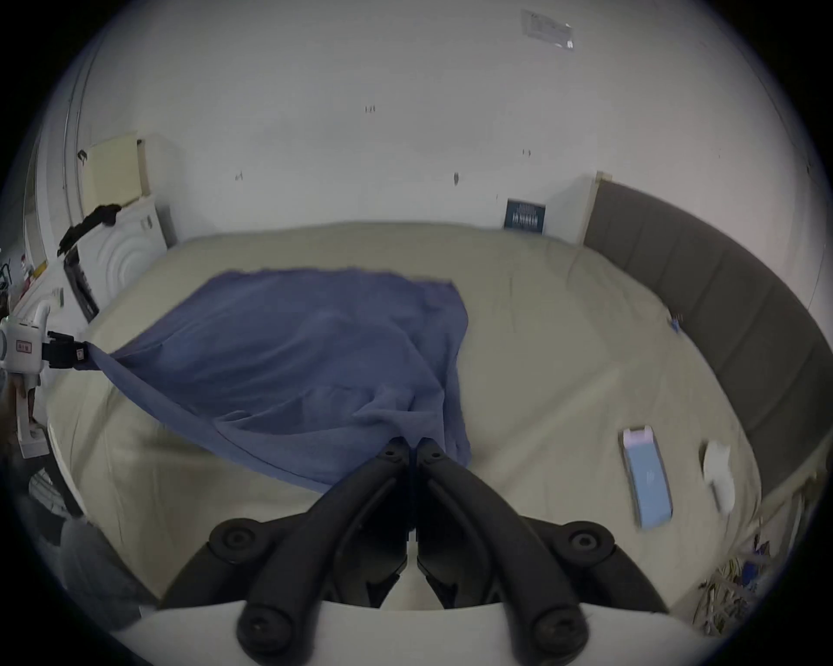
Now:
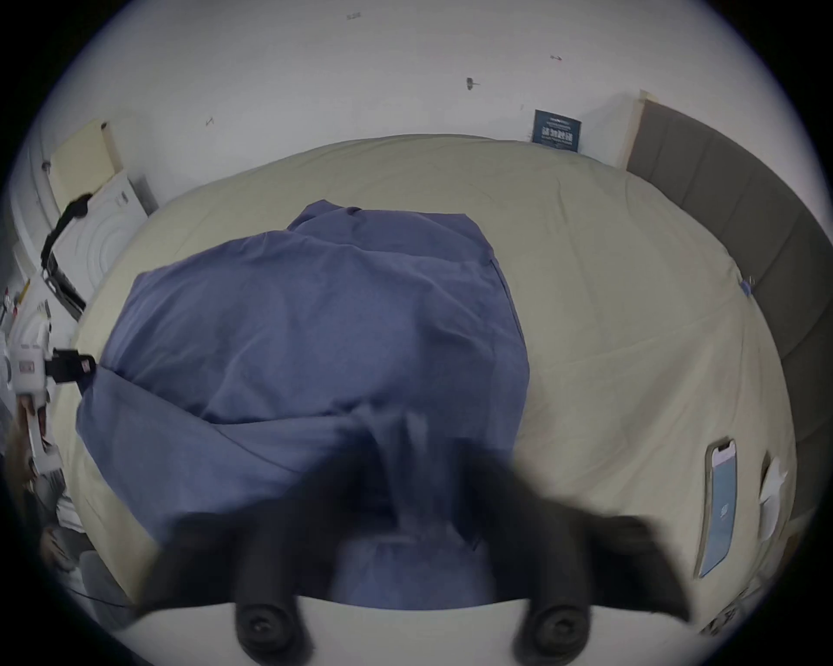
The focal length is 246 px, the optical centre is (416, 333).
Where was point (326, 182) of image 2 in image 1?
[345, 261]
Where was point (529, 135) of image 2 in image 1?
[502, 221]
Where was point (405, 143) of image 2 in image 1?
[403, 231]
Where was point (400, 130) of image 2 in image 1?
[398, 216]
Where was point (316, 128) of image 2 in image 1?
[331, 204]
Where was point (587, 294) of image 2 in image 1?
[515, 343]
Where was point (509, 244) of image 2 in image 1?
[468, 315]
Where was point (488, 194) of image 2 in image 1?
[459, 280]
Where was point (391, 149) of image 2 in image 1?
[392, 236]
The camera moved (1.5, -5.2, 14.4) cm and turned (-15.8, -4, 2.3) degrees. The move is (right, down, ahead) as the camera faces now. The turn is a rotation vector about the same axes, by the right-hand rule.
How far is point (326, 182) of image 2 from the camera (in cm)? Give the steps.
Same point in image 1: (345, 261)
Lens distortion: too large to triangulate
Depth by eye ≈ 37.0 cm
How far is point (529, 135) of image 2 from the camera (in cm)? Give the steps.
Same point in image 1: (502, 221)
Lens distortion: too large to triangulate
Depth by eye ≈ 58.9 cm
